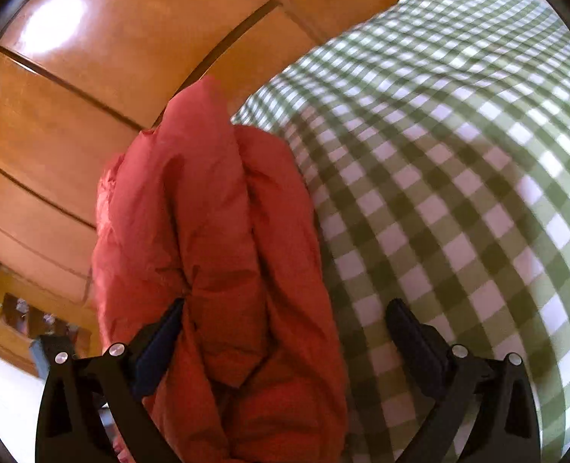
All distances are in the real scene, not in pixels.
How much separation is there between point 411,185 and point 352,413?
0.142m

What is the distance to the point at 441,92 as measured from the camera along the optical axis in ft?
0.459

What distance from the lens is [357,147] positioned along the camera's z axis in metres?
0.174

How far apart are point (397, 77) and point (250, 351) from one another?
0.905 ft

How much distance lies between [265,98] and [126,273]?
32.3 centimetres

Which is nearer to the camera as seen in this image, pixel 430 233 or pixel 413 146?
pixel 430 233

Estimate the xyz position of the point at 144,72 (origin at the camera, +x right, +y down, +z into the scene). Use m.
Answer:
(-0.282, -0.322, 0.322)

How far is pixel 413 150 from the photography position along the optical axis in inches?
5.51

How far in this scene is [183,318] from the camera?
0.296 ft

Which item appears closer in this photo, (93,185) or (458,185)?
(458,185)

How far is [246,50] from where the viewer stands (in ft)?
1.146

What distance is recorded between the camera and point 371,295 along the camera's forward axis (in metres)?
0.122

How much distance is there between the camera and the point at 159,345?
0.236 ft

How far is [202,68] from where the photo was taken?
0.357 meters

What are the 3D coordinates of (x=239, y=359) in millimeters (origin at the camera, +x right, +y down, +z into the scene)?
(-18, 50, 80)

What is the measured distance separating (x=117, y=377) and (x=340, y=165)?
0.612ft

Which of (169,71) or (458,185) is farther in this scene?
(169,71)
